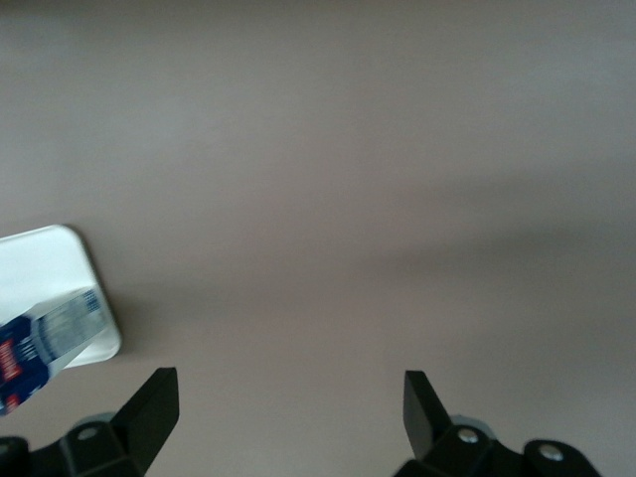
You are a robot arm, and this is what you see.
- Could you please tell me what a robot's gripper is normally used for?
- Grasping and moving objects
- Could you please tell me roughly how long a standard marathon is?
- About 42.2 kilometres
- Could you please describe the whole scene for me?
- Two black gripper fingers reach in from the bottom of the view over a plain greyish surface with soft shadows. At the left edge there is a white object with rounded corners, partly out of view, with a dark blue, red and white package over it. The rest of the surface is empty.
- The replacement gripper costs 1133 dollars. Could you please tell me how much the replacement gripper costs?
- 1133 dollars
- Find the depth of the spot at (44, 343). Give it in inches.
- About 19.0 inches.
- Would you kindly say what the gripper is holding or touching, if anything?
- The gripper doesn't appear to be holding anything, as the space between its two fingers is empty.
